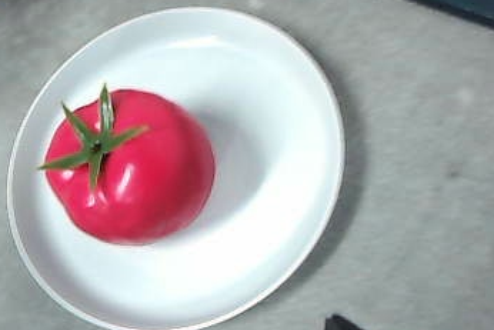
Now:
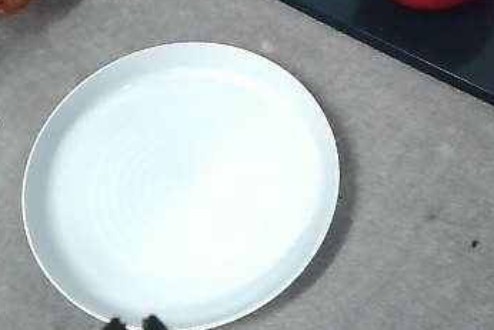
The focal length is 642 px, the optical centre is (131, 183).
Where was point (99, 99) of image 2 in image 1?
[81, 84]
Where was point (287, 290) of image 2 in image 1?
[297, 273]
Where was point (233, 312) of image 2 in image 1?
[238, 303]
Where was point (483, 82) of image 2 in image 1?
out of view
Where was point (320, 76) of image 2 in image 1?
[317, 28]
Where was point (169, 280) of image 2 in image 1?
[169, 273]
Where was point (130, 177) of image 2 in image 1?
hidden
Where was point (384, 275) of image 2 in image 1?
[404, 245]
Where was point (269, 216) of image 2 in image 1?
[271, 192]
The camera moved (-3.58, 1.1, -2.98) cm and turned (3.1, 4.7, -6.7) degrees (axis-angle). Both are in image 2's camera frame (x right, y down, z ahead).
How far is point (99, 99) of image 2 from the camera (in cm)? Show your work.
Same point in image 1: (81, 84)
Lens distortion: small
Corrected for the turn = (81, 84) rotated by (-3.1, -4.7, 6.7) degrees = (38, 110)
Parallax in x = 38 - 99 = -61 px
Pixels from centre = 38 - 131 = -93 px
Depth = (focal length × move right - pixels from centre × move ahead) / parallax = (642 × (-3.58) - (-93) × (-2.98)) / (-61) = (-2298.36 - 277.14) / (-61) = -2575.5 / (-61) = 42.2 cm
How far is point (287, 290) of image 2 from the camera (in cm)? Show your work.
Same point in image 1: (297, 273)
Lens distortion: small
Corrected for the turn = (297, 273) rotated by (-3.1, -4.7, 6.7) degrees = (230, 322)
Parallax in x = 230 - 287 = -57 px
Pixels from centre = 230 - 131 = 99 px
Depth = (focal length × move right - pixels from centre × move ahead) / parallax = (642 × (-3.58) - 99 × (-2.98)) / (-57) = (-2298.36 - (-295.02)) / (-57) = -2003.34 / (-57) = 35.1 cm
